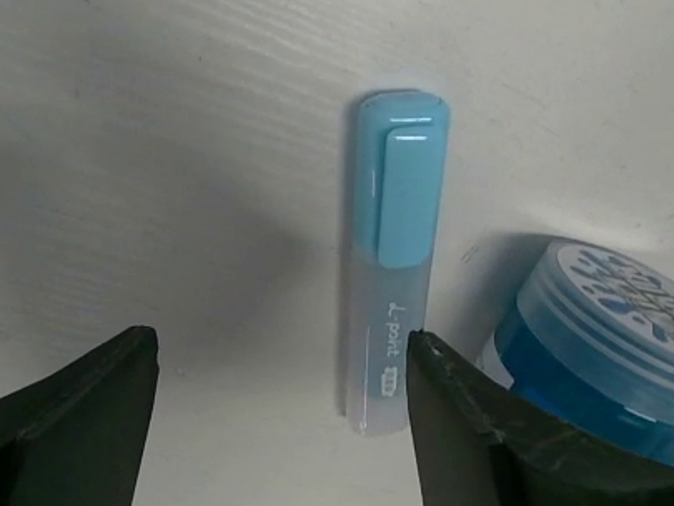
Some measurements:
[request] Depth to point <115, 460>, please. Use inches.
[reply] 4.6 inches from the camera.
[request] Depth to point <345, 303>, please. Use inches.
[reply] 8.2 inches from the camera.
[request] Depth to point <177, 135>, please. Use inches.
[reply] 6.5 inches from the camera.
[request] Depth to point <182, 89>, please. Use inches.
[reply] 6.3 inches from the camera.
[request] Depth to point <646, 140>, please. Use inches.
[reply] 7.9 inches from the camera.
[request] Depth to point <574, 295>, please. Use inches.
[reply] 7.0 inches from the camera.
[request] Has point <60, 94> got more than 4 inches of space between it and the camera? (yes/no)
[reply] yes
[request] Distance, point <574, 295> to point <646, 140> in inches?
[reply] 2.3 inches
